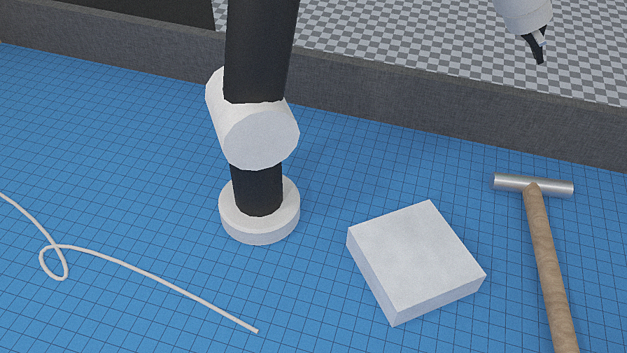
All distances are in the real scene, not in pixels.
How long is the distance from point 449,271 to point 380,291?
85mm

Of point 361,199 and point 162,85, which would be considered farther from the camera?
point 162,85

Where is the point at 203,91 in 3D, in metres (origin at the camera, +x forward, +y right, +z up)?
(0.825, -0.194, 0.151)

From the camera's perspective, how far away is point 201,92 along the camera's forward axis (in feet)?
2.702

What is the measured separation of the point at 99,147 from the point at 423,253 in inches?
20.21

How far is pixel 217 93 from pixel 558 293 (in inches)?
17.94

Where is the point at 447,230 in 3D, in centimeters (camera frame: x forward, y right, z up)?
(58.6, 16.9, -6.8)

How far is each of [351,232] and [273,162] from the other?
0.142m

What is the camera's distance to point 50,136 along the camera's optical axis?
740mm

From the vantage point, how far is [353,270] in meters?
0.593

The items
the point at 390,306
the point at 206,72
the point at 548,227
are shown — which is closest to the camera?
the point at 390,306

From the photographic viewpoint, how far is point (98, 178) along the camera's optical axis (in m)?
0.684

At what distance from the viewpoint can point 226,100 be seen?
479mm

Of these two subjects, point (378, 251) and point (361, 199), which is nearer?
point (378, 251)

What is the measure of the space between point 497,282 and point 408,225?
132mm

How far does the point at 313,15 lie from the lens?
2.694 m

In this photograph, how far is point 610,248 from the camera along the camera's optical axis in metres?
0.623

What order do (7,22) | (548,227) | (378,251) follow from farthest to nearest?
(7,22) > (548,227) > (378,251)

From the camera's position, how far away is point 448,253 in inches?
22.21

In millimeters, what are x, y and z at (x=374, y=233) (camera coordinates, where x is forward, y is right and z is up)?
(581, 76, -71)

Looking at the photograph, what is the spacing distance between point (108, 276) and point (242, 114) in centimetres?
28.8

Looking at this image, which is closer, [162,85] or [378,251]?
[378,251]

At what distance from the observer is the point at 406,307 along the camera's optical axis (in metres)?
0.516
